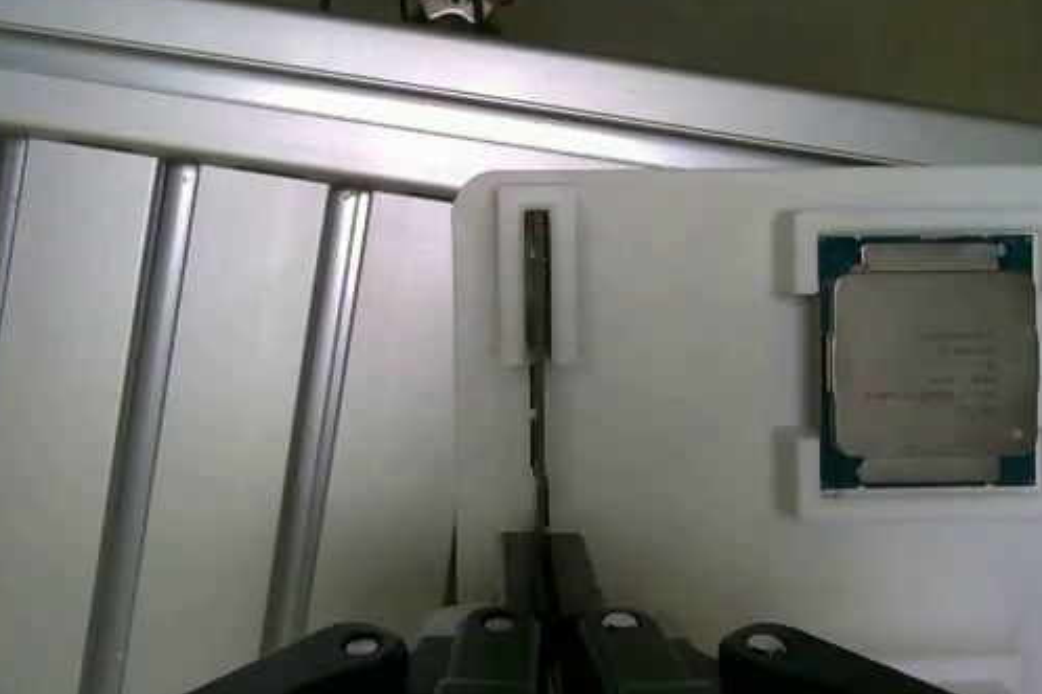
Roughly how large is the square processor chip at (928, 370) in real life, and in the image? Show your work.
Actual size ≈ 5.1 cm
Endpoints: (927, 238), (930, 486)
Apparent size = sqrt((930 - 927)^2 + (486 - 238)^2) = 248 px
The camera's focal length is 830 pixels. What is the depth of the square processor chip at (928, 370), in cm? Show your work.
Depth = focal length * actual size / apparent size = 830 * 5.1 / 248 = 17.1 cm
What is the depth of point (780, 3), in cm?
106.3
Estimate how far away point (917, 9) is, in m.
1.069
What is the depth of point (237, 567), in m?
0.187
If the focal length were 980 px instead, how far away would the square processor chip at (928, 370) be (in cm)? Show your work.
Depth = focal length * actual size / apparent size = 980 * 5.1 / 248 = 20.2 cm
